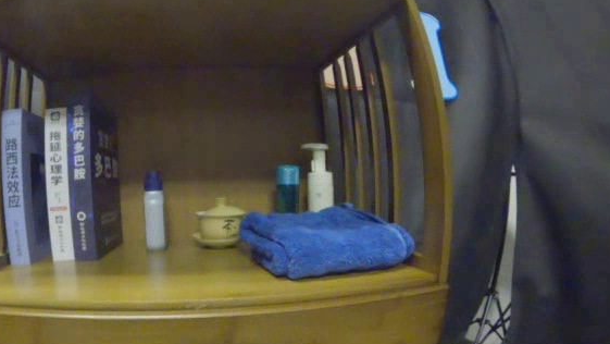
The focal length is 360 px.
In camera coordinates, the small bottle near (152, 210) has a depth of 49.6 cm.
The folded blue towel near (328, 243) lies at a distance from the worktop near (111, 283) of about 23.3 cm.
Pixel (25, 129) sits 37.4 cm from the camera.
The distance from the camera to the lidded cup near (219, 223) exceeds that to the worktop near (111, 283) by 20.0 cm.
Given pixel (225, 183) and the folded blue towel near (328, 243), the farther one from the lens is pixel (225, 183).
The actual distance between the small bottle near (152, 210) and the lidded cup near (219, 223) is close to 10.5 cm.
